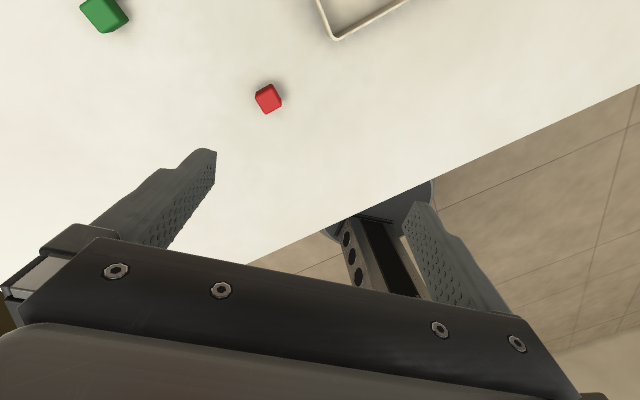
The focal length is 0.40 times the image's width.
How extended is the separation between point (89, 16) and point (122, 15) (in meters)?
0.026

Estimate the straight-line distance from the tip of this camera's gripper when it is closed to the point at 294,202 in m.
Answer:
0.274

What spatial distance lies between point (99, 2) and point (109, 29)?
0.067 feet

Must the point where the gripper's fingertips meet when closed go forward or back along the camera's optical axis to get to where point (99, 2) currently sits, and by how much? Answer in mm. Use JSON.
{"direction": "forward", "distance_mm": 86}

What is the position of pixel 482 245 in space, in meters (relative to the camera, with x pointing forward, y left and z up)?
(1.745, -1.047, -0.293)

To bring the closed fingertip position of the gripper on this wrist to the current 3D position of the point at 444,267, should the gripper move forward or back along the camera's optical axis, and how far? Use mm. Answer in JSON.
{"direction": "back", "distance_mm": 37}

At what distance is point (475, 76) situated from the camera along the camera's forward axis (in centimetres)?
35.0

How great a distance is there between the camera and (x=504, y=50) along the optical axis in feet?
1.102

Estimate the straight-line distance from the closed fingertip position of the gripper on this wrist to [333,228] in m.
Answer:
0.984

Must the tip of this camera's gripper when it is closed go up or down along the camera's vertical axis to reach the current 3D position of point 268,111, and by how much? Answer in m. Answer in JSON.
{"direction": "up", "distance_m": 0.098}

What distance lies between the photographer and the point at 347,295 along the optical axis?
6.5cm

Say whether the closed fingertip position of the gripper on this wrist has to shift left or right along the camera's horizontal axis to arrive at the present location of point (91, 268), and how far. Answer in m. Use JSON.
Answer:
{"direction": "left", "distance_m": 0.043}

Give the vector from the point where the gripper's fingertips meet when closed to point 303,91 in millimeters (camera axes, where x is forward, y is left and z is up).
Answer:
(177, 18, 128)

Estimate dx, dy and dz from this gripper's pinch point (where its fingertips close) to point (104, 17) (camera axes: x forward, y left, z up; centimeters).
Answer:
(9.3, 19.3, 16.1)

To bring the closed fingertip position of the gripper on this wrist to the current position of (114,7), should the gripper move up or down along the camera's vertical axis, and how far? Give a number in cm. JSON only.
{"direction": "up", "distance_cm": 17.3}

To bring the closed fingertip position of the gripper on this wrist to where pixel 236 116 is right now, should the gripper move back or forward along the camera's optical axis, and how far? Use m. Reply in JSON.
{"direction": "forward", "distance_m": 0.183}

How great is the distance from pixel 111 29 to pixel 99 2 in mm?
22

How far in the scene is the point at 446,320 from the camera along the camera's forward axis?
66mm

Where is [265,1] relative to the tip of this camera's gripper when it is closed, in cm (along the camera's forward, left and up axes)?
(12.2, 5.3, 19.7)

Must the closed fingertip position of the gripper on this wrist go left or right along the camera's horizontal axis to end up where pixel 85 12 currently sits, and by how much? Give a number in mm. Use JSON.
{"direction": "left", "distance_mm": 207}
